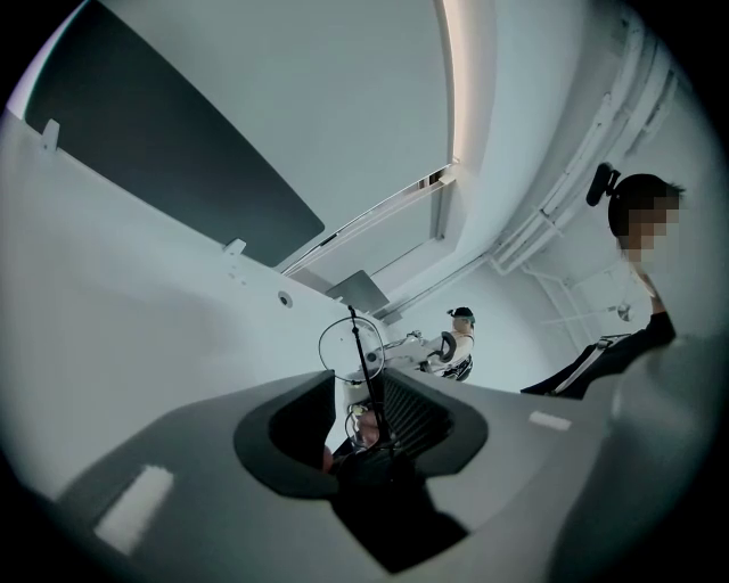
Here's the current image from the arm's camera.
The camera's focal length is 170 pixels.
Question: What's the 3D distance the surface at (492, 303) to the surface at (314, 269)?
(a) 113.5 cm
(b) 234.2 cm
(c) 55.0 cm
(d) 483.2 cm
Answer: b

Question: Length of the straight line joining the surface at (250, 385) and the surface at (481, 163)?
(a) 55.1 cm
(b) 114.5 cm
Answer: b

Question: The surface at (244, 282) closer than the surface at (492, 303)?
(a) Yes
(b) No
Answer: a

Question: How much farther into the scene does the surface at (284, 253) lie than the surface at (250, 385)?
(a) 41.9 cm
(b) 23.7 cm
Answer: b

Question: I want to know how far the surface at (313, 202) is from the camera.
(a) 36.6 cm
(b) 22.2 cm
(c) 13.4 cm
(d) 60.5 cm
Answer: d

